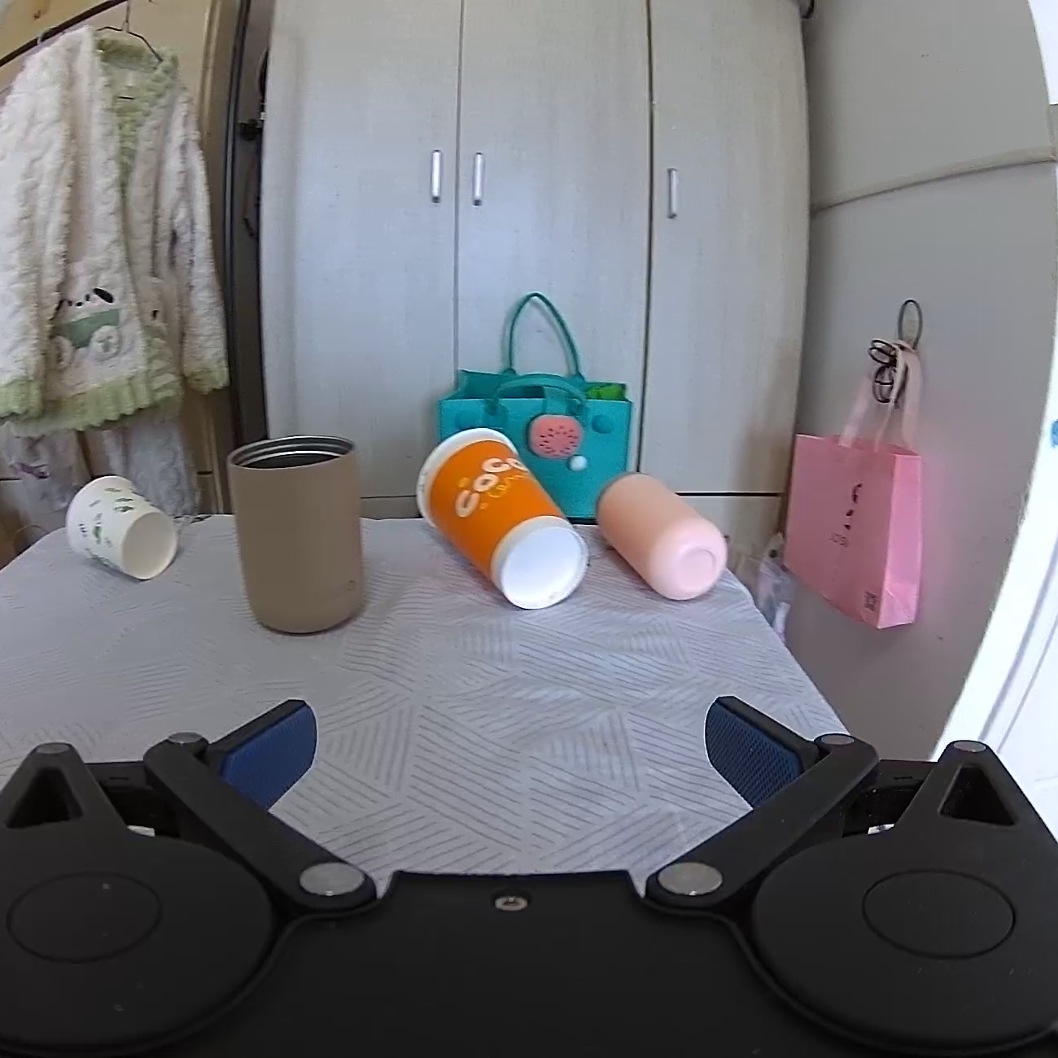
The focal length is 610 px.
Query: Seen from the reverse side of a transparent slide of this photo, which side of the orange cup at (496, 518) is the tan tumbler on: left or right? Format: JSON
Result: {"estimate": "right"}
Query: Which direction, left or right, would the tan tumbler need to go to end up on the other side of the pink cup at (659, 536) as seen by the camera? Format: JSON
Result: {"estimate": "right"}
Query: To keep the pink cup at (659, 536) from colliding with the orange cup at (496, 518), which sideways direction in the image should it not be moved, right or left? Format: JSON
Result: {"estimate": "left"}
